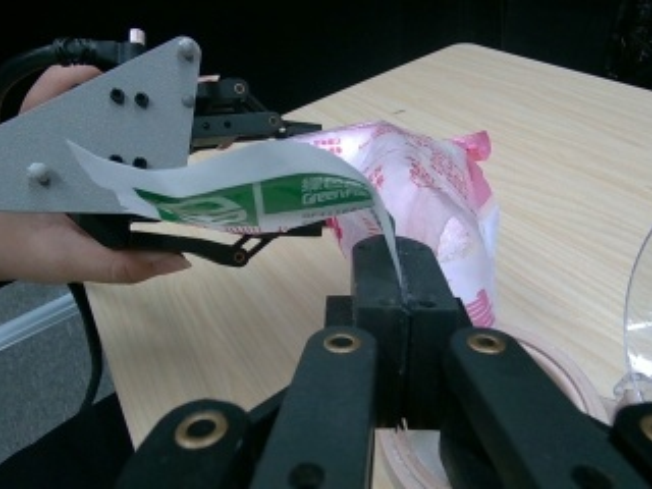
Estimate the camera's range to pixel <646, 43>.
~156.2cm

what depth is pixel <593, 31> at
~132.0cm

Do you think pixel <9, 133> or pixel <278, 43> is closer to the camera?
pixel <9, 133>

